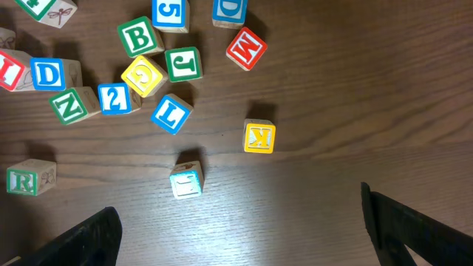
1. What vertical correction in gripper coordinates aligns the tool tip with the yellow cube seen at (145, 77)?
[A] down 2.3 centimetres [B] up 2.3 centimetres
[B]
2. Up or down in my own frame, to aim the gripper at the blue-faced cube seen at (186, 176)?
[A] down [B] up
[A]
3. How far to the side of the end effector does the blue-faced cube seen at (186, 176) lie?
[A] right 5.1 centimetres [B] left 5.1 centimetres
[B]
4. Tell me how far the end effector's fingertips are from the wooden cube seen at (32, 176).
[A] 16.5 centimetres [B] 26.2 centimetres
[B]
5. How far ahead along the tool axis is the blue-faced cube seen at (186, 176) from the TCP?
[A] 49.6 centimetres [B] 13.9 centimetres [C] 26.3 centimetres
[B]
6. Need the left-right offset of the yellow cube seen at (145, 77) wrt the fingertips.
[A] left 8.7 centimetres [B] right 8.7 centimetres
[A]
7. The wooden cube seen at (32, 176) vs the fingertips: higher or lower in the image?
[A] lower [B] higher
[B]
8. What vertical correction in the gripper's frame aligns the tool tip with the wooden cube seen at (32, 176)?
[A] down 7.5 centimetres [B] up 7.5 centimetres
[A]
